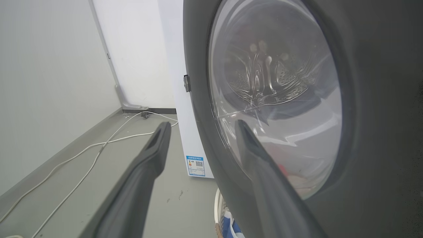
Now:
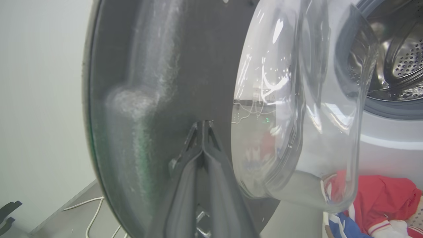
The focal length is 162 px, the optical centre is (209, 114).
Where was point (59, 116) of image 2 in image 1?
out of view
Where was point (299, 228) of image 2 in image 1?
[205, 229]
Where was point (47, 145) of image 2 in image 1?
out of view
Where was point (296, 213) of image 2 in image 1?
[203, 214]
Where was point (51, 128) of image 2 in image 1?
out of view
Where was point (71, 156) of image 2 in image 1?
out of view
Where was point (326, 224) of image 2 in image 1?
[215, 221]
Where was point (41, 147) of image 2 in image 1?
out of view
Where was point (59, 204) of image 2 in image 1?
out of view
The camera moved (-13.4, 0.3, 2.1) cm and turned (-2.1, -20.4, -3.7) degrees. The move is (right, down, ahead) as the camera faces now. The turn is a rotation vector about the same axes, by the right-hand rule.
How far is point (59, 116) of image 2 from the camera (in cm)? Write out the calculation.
Same point in image 1: out of view, so can't triangulate
Depth by eye ≈ 60.6 cm
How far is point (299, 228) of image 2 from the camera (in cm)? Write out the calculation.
Same point in image 1: (205, 229)
Lens distortion: too large to triangulate
Depth by eye ≈ 49.4 cm
